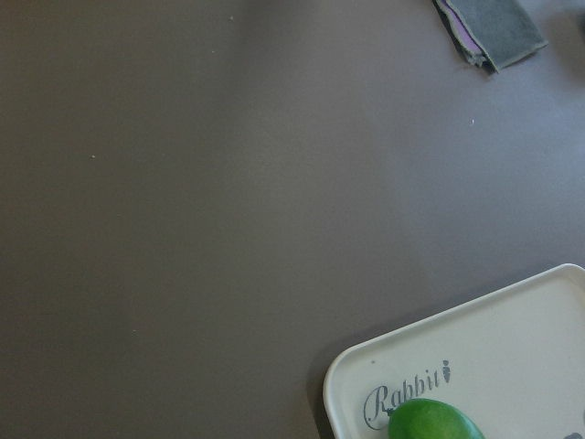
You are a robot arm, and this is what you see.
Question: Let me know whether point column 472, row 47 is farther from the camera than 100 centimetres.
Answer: nope

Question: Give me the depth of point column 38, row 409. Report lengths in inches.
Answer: approx. 10.1 inches

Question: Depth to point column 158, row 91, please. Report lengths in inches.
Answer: approx. 13.8 inches

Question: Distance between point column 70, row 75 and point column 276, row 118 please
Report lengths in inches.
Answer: approx. 6.6 inches

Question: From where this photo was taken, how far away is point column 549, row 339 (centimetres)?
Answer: approx. 38.8 centimetres

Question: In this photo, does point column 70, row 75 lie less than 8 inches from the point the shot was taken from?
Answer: nope

